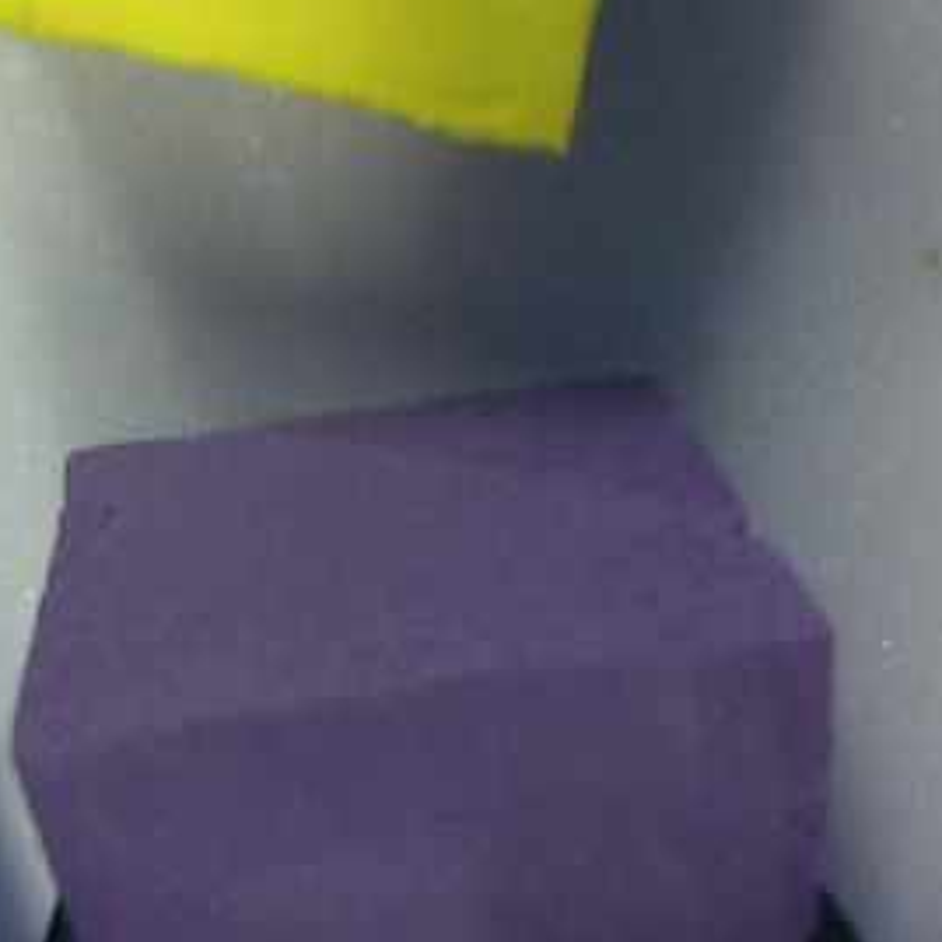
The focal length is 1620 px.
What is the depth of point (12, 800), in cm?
19.9
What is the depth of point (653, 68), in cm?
17.6
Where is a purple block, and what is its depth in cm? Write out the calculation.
Location: (421, 737)
Edges: (26, 779), (824, 779)
Apparent size = 824 - 26 = 798 px
Real size ~ 5.6 cm
Depth = focal length * real size / apparent size = 1620 * 5.6 / 798 = 11.4 cm
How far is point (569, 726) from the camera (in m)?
0.113
